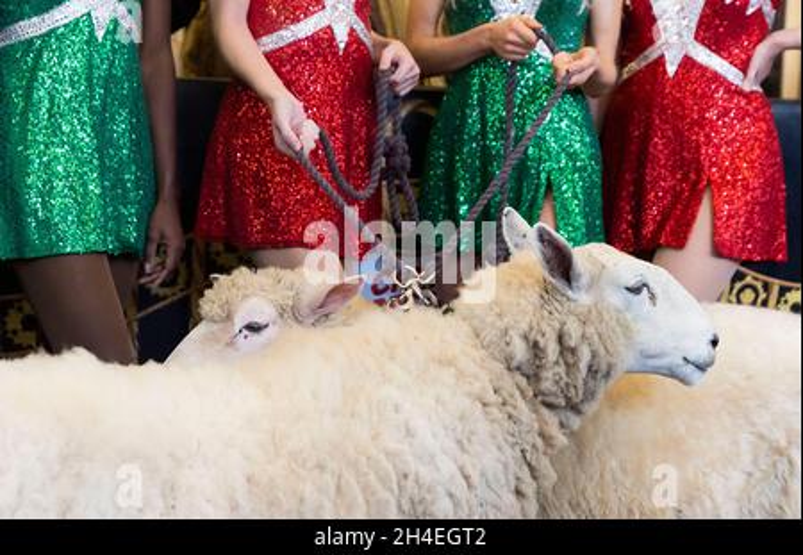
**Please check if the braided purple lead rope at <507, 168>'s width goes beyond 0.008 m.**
yes

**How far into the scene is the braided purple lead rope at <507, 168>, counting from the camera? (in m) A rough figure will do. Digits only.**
2.6

